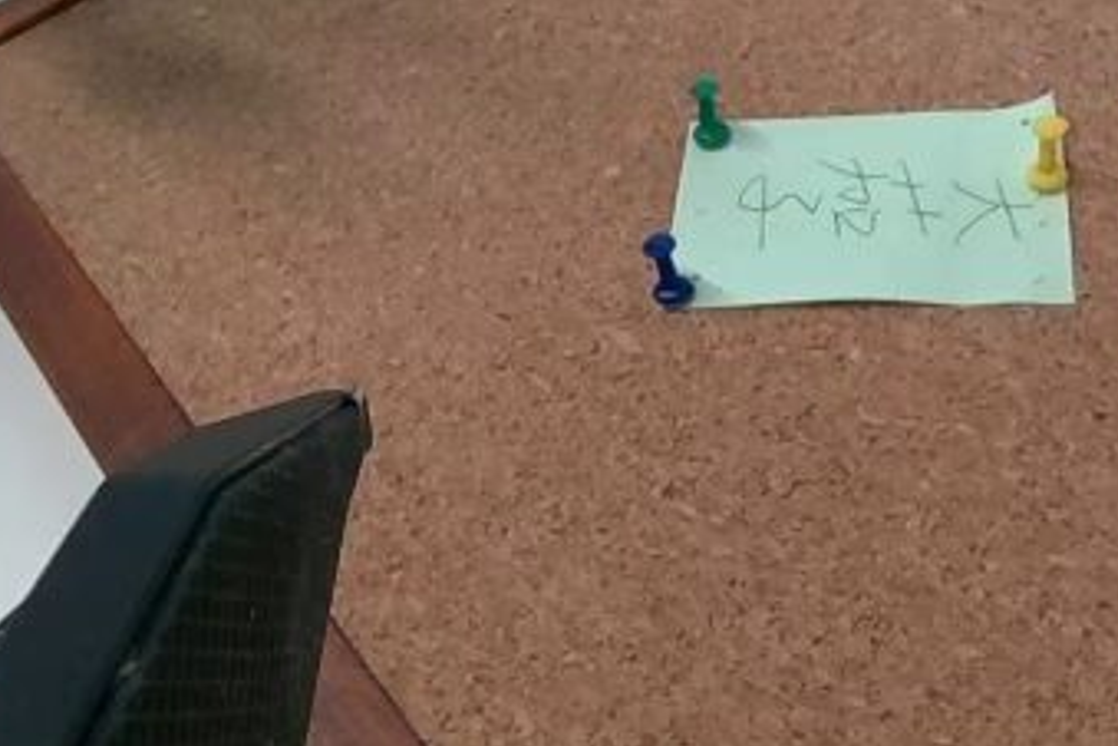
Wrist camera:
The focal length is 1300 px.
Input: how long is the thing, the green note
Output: about 0.075 metres
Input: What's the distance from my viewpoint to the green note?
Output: about 0.246 metres
